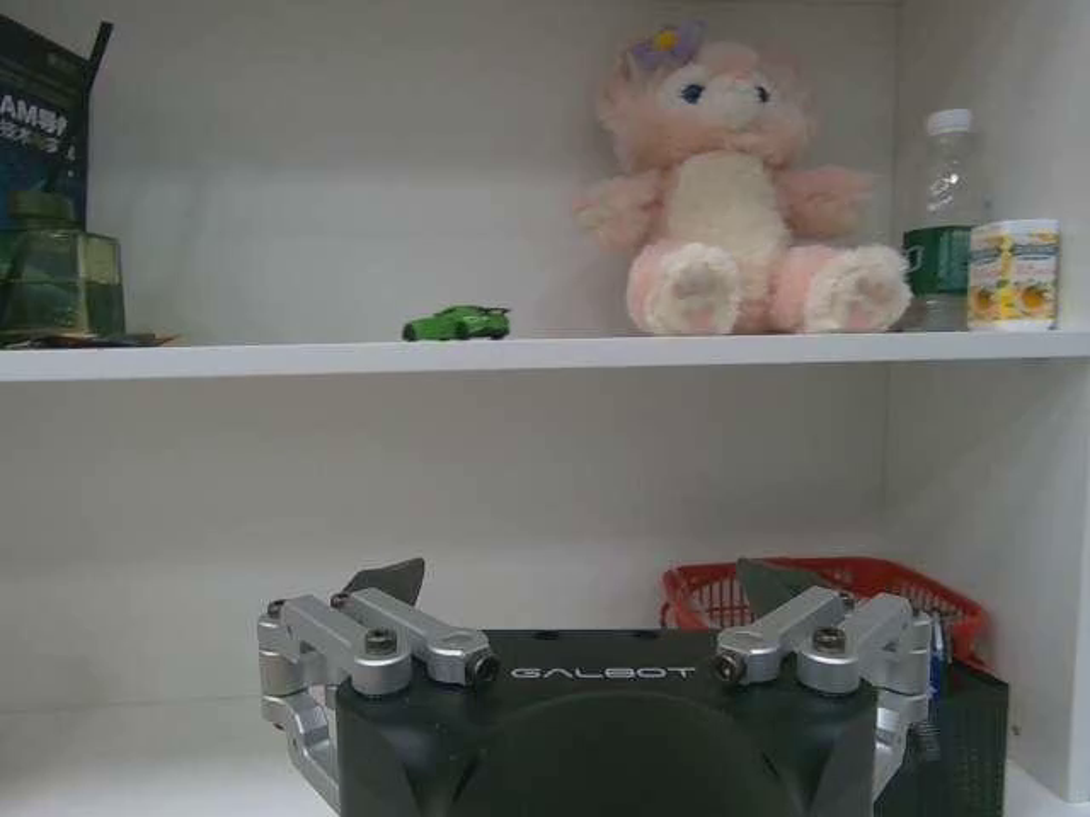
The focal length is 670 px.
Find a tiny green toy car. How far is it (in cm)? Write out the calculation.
Location: (460, 322)
Edge pixels: (405, 324), (508, 321)
Size in the image = sqrt((508 - 405)^2 + (324 - 321)^2) = 103 px
Real size: about 7.5 cm
Distance = focal length * real size / size in the image = 670 * 7.5 / 103 = 48.8 cm
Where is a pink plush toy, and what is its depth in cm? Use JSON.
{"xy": [705, 119], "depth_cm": 53.3}
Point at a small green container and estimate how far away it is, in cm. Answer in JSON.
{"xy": [58, 271], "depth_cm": 49.4}
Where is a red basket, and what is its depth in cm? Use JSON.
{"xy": [709, 582], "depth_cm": 69.0}
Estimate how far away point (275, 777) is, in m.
0.545
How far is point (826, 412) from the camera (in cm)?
69.6
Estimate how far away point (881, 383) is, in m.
0.699
